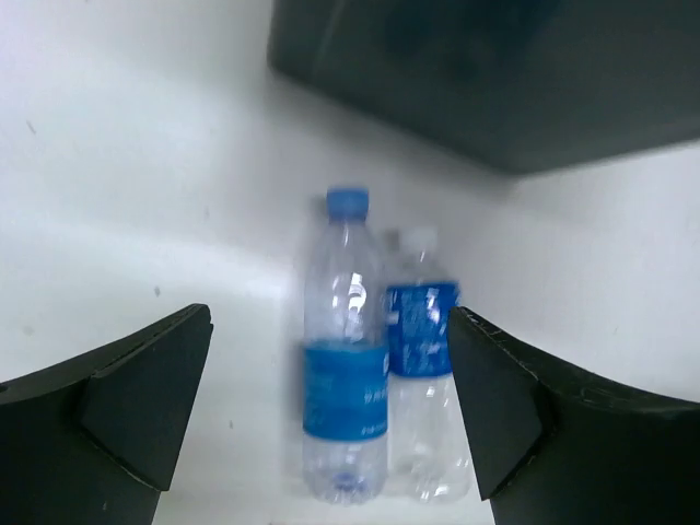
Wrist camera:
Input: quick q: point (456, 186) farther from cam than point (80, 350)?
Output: yes
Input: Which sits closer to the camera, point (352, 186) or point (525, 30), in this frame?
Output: point (525, 30)
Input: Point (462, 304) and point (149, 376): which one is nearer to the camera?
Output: point (149, 376)
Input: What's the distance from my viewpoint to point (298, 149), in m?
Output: around 0.348 m
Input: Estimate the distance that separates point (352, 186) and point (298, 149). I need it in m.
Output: around 0.054 m
